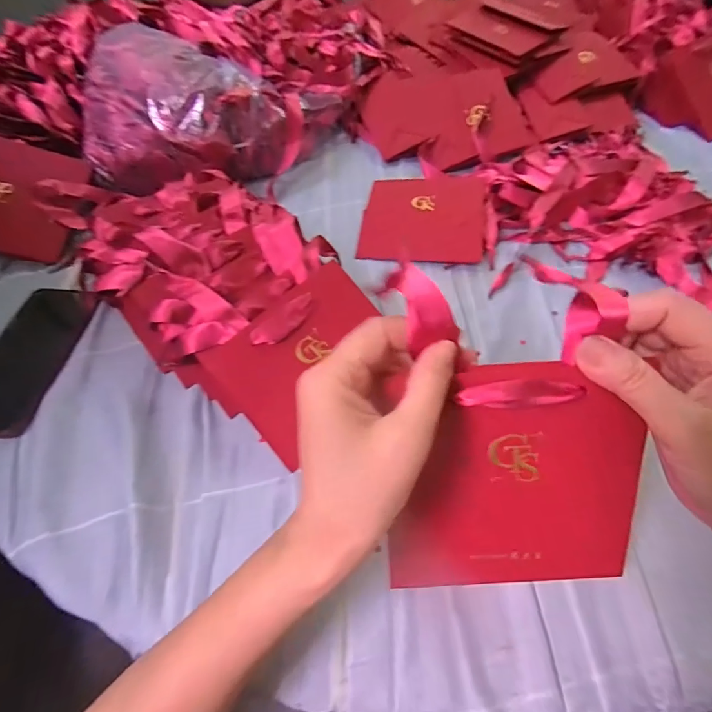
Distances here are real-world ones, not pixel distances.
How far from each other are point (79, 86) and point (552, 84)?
0.68 meters

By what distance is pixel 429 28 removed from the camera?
645mm

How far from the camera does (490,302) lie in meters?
0.41

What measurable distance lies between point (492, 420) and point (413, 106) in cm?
52.8

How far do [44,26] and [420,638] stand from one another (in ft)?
3.00

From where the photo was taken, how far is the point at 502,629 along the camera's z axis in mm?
258

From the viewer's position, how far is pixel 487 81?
1.812 feet

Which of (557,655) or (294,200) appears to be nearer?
(557,655)

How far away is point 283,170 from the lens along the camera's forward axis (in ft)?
1.78

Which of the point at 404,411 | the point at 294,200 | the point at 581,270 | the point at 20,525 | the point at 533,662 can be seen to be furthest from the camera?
the point at 294,200

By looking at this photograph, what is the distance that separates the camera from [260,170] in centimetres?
54.2

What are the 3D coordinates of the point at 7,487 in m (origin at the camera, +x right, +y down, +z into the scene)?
(-0.281, 0.106, 0.324)

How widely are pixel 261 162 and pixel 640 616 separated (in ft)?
1.95

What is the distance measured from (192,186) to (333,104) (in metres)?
0.28

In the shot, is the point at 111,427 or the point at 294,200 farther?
the point at 294,200

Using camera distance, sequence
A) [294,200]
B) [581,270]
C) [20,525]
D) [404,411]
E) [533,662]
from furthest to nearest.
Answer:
[294,200], [581,270], [20,525], [533,662], [404,411]

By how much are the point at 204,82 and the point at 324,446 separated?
50.4 centimetres

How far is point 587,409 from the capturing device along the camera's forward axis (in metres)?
0.21

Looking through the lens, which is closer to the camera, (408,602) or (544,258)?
(408,602)

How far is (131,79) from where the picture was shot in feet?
1.62

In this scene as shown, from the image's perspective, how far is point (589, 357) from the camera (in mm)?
193

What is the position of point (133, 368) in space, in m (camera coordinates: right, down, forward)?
(-0.208, 0.012, 0.378)

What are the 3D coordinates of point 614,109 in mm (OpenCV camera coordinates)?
(360, -342, 559)
